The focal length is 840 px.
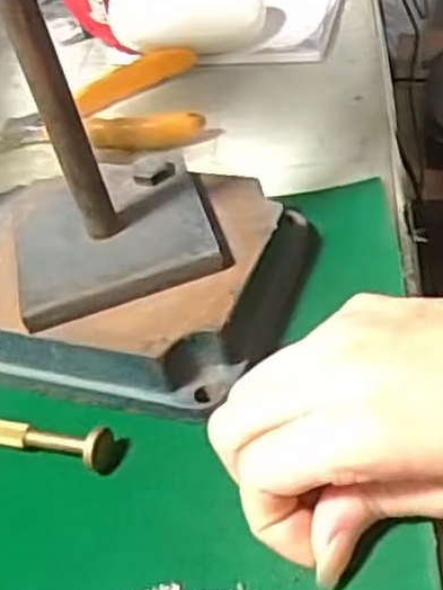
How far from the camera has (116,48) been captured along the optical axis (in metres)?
0.542

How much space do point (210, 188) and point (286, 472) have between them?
0.519 ft

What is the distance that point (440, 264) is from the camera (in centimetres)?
87.1

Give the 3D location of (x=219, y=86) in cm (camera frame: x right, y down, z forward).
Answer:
(-0.2, -13.0, 51.0)

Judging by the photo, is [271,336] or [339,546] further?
[271,336]

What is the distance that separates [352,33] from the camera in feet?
1.693

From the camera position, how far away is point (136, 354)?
318 millimetres

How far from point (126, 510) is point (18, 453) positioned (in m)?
0.052

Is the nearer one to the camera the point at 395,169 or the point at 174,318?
the point at 174,318

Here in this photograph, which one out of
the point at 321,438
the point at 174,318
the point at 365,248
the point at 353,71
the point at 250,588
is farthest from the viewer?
the point at 353,71

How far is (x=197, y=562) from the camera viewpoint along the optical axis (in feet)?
0.947

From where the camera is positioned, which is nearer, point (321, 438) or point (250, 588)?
point (321, 438)

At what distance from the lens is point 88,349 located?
0.328 meters

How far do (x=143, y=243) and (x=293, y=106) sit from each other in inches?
6.97

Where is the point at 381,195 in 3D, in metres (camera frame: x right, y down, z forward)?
(0.077, -0.048, 0.395)

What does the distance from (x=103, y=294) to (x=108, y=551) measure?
0.303 ft

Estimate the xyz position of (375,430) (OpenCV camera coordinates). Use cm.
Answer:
(4.5, 3.9, 24.5)

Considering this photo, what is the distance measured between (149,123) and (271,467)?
24.6 centimetres

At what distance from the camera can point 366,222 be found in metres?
0.381

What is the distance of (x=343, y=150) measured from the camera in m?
0.430

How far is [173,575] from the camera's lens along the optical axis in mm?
288

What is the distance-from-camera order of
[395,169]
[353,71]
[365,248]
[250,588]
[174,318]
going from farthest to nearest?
[353,71]
[395,169]
[365,248]
[174,318]
[250,588]

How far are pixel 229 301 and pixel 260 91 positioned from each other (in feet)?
0.708
